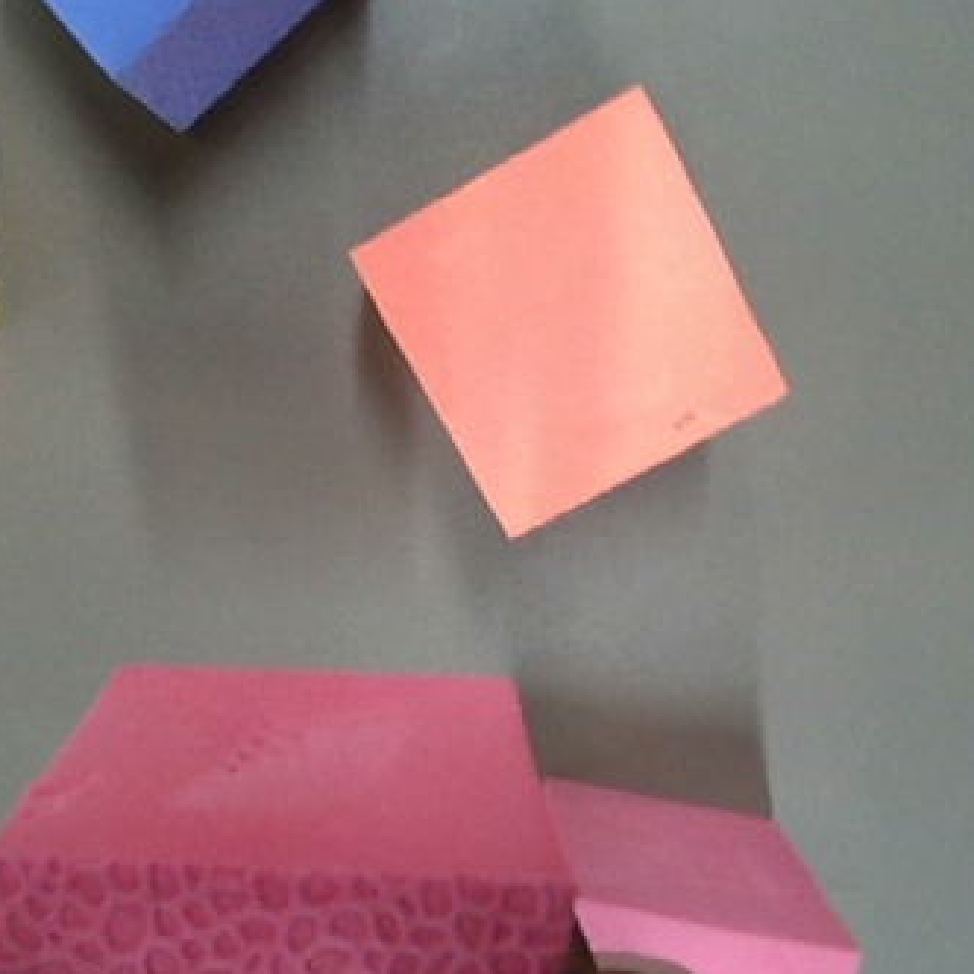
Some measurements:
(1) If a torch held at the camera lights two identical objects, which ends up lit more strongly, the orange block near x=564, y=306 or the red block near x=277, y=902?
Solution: the red block
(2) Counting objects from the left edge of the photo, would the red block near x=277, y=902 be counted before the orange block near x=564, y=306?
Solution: yes
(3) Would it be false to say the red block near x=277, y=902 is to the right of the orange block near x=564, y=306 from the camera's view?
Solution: yes
